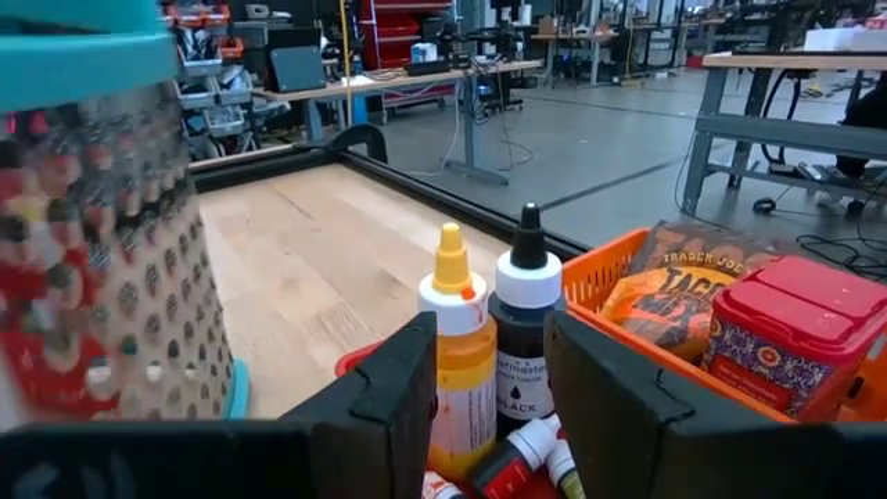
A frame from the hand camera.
In the image, does the orange basket at x=592, y=270 appear up or down from the red squeeze bottle at x=501, y=476?
A) up
B) down
-> A) up
quick one: does the orange basket at x=592, y=270 move right or left to get to the yellow bottle at x=453, y=290?
A) right
B) left
-> B) left
Which way, closer to the camera or farther from it, must the orange basket at x=592, y=270 be carried to arrive at the yellow bottle at x=453, y=290?
A) closer
B) farther
-> A) closer
Hey, how would you shift the yellow bottle at x=453, y=290 so it ends up where the red squeeze bottle at x=501, y=476 is? Use the camera's left/right, up/down and forward/back.
A) right: 1.9cm, down: 7.7cm and forward: 1.7cm
B) right: 1.9cm, up: 7.7cm and forward: 1.7cm
-> A) right: 1.9cm, down: 7.7cm and forward: 1.7cm
